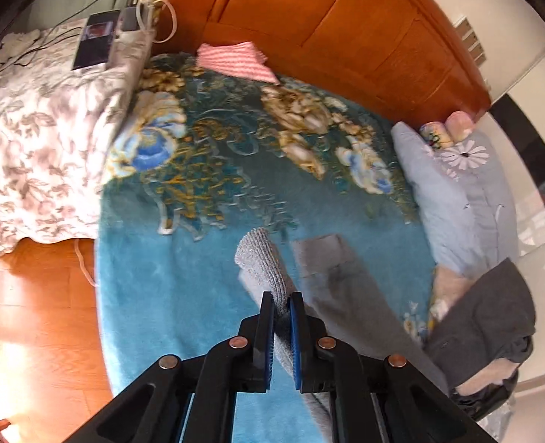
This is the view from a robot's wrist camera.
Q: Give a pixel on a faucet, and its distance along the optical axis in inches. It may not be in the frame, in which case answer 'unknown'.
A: unknown
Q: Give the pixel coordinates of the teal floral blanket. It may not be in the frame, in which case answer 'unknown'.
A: x=185, y=258
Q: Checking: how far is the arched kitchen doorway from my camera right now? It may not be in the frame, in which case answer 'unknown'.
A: unknown
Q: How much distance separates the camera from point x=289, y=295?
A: 4.5 inches
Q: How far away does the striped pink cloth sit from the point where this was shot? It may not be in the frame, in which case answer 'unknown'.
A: 18.1 inches
